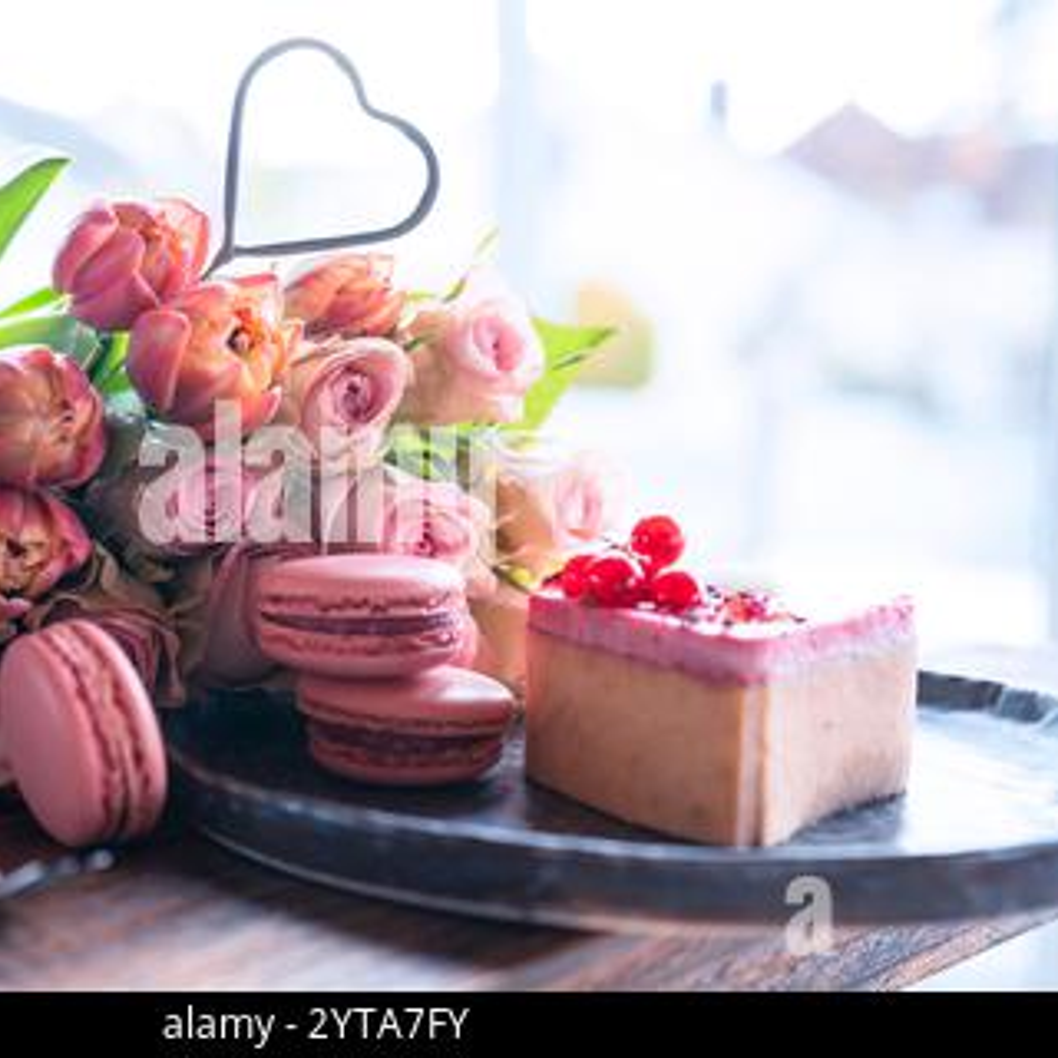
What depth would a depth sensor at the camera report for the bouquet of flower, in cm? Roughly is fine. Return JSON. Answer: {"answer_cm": 52}
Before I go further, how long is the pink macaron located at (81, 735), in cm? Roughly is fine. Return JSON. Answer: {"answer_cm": 5}
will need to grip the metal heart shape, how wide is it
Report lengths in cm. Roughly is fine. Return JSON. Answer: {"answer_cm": 6}
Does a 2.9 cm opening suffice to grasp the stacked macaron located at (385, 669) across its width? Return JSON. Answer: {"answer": false}
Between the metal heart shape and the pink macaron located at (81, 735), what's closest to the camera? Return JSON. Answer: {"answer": "pink macaron"}
